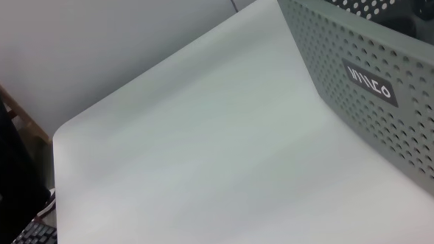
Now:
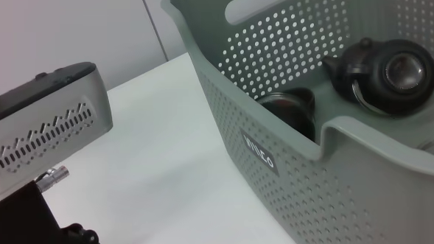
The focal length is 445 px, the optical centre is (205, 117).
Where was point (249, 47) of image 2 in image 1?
out of view
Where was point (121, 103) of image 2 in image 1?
[196, 59]
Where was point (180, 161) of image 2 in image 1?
[268, 110]
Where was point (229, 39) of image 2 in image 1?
out of view
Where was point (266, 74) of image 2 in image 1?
[356, 4]
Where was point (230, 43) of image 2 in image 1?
out of view
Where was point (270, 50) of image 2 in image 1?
out of view
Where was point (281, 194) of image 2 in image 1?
[399, 129]
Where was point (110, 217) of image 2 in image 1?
[202, 171]
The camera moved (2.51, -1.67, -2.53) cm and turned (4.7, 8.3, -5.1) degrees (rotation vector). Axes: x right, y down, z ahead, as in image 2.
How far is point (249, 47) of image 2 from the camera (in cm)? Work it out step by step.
Match in image 1: out of view, so can't triangulate
Depth by eye ≈ 50.1 cm
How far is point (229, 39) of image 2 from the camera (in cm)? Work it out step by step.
Match in image 1: out of view, so can't triangulate
Depth by eye ≈ 48.5 cm
